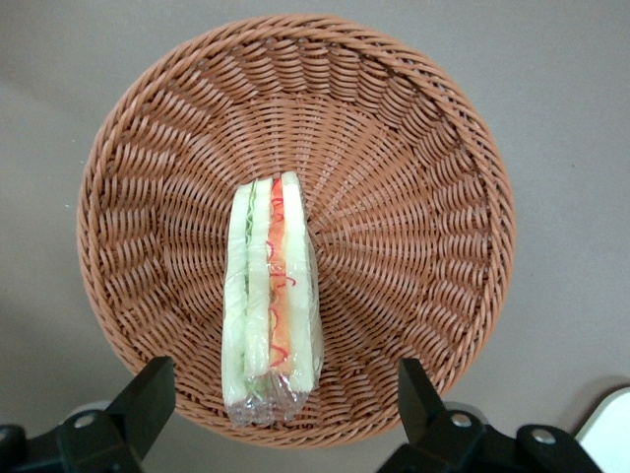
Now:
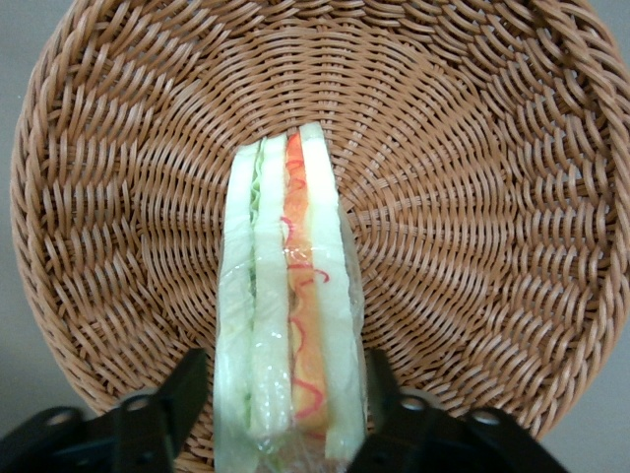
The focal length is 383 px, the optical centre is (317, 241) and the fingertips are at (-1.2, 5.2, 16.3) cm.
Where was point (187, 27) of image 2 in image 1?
[203, 100]
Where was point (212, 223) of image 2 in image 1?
[217, 238]
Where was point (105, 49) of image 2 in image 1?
[146, 119]
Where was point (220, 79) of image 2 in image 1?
[225, 135]
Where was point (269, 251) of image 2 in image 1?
[257, 265]
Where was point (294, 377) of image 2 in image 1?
[271, 343]
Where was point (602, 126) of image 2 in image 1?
[483, 184]
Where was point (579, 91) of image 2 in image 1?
[468, 159]
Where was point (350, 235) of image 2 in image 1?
[314, 252]
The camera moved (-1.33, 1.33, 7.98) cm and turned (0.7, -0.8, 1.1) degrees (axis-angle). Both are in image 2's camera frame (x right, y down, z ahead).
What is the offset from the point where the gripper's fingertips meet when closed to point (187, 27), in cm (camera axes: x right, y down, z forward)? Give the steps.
In image 1: (203, 100)
Lens distortion: small
With the camera's turn undone = (203, 100) rotated by (-0.7, 0.8, -1.1) degrees = (207, 108)
Parallax in y = 108 - 27 = 81 px
Pixels from centre = 108 - 241 = -133 px
Depth = (focal length × move down - pixels from centre × move ahead) / parallax = (383 × 1.33 - (-133) × 7.98) / 81 = (509.39 - (-1061.34)) / 81 = 1570.73 / 81 = 19.4 cm
Right of the camera ≈ -6.7 cm
Down from the camera ≈ -11.0 cm
Offset = (right, down, depth) - fingertips = (-6.7, -11.0, 19.4) - (-1.2, 5.2, 16.3) = (-5.5, -16.2, 3.1) cm
Is that point where the fingertips would close? no
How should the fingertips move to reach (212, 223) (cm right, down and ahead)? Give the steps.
In image 1: (217, 238)
Lens distortion: small
With the camera's turn undone = (217, 238) rotated by (-0.7, 0.8, -1.1) degrees = (223, 245)
Parallax in y = 245 - 223 = 22 px
Pixels from centre = 245 - 241 = 4 px
Depth = (focal length × move down - pixels from centre × move ahead) / parallax = (383 × 1.33 - 4 × 7.98) / 22 = (509.39 - 31.92) / 22 = 477.47 / 22 = 21.7 cm
Right of the camera = (x - centre x) × depth / focal length = (212 - 317) × 21.7 / 383 = -5.9 cm
Down from the camera = (y - centre y) × depth / focal length = (223 - 241) × 21.7 / 383 = -1.0 cm
Offset = (right, down, depth) - fingertips = (-5.9, -1.0, 21.7) - (-1.2, 5.2, 16.3) = (-4.7, -6.2, 5.4) cm
Is that point where the fingertips would close? no
